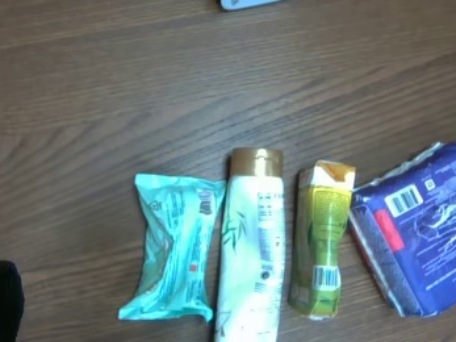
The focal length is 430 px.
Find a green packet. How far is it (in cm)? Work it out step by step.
Position in the image: (179, 199)
Edges: (165, 317), (179, 178)
Apparent span = √((179 − 165)² + (317 − 178)²) = 140 px
Physical span ≈ 12.0 cm
Depth = focal length × physical span / apparent span = 430 × 12.0 / 140 = 36.9 cm
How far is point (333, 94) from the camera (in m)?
0.457
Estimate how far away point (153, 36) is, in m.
0.441
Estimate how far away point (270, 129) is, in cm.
43.9
